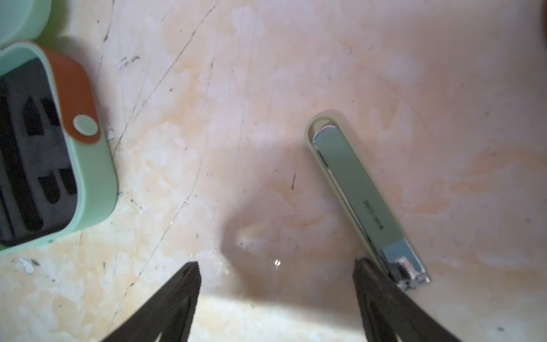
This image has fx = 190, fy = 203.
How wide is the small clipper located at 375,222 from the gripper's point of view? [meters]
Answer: Approx. 0.018 meters
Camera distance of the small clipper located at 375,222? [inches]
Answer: Approx. 3.7 inches
